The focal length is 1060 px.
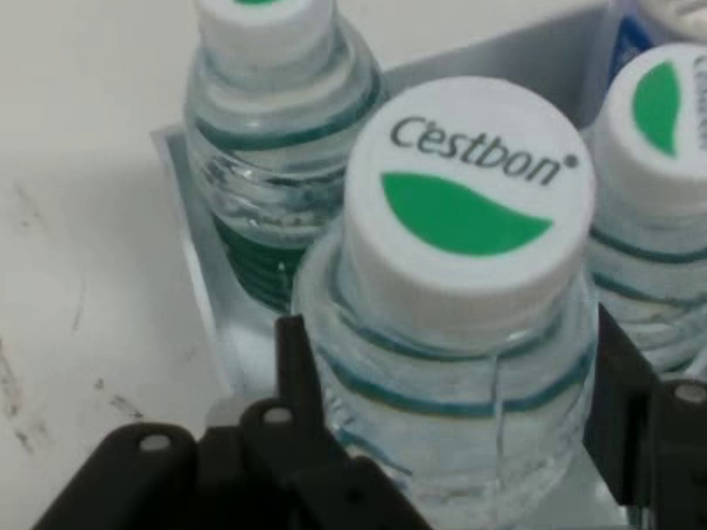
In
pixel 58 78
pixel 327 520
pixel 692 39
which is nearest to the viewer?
pixel 327 520

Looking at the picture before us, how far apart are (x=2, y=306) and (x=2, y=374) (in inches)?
1.11

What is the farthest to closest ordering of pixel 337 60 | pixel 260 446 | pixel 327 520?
pixel 337 60, pixel 260 446, pixel 327 520

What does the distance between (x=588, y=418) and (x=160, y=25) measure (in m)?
0.33

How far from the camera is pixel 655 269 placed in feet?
0.81

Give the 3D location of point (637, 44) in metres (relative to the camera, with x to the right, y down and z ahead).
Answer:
(0.079, -0.062, 0.305)

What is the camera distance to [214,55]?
251mm

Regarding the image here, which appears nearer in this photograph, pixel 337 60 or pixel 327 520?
pixel 327 520

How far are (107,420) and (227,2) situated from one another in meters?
0.20

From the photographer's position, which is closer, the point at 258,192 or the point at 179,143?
the point at 258,192

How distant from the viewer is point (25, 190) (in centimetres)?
42.8

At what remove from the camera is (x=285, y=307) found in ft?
1.16

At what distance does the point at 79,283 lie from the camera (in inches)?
16.18

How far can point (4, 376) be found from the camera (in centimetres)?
39.7

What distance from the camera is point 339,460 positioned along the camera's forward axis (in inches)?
5.29

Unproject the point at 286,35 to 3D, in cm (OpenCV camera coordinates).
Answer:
(-1.5, -5.1, 23.6)

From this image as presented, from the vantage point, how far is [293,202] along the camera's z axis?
286 mm

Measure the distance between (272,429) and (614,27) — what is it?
0.22 m

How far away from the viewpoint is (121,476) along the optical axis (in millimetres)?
131

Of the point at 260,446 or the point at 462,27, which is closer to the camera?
the point at 260,446

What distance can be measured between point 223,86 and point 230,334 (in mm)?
151

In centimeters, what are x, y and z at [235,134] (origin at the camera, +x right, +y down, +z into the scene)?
(-3.0, -3.4, 27.1)

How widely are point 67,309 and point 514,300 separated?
0.956 ft
